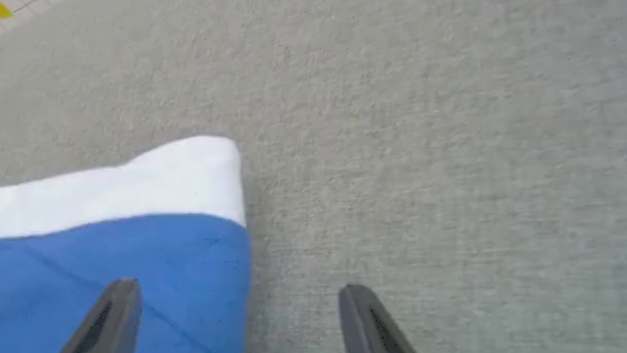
1. How far off is point [190, 282] from whoever took this picture, in inches?
~5.4 inches
2. I want to know how far point [292, 152] is from point [190, 282]. Use inches.
~2.6 inches
3. ok so point [343, 254] and point [10, 170], which one is further away from the camera in this shot
point [10, 170]
4. nearer the camera? point [104, 85] or point [300, 133]
point [300, 133]
5. Along the viewing direction, how far away is point [292, 152], in inches?
~7.3 inches
